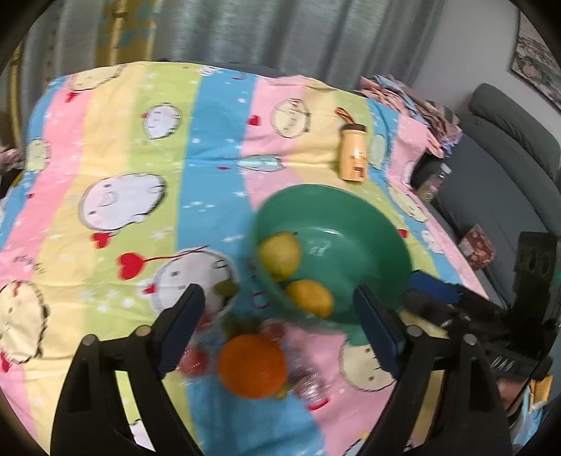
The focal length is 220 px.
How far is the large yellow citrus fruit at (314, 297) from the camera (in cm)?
23.7
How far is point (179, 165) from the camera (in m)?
0.394
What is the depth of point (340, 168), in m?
0.498
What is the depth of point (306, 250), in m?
0.314
